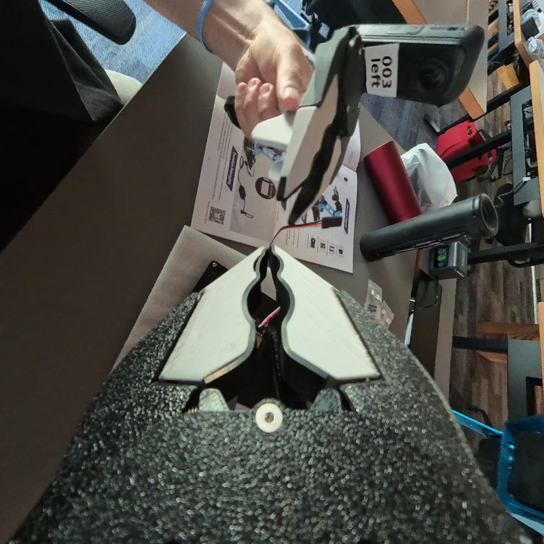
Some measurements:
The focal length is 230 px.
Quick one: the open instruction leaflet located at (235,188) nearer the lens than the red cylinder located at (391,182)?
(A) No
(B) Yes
B
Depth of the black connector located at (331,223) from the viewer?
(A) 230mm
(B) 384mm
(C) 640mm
B
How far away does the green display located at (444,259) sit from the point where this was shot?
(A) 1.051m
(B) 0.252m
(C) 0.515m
C
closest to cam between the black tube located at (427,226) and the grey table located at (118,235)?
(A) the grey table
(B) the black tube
A
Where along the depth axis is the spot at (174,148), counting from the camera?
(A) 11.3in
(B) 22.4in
A
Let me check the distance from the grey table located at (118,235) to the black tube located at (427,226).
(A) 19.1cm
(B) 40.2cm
B
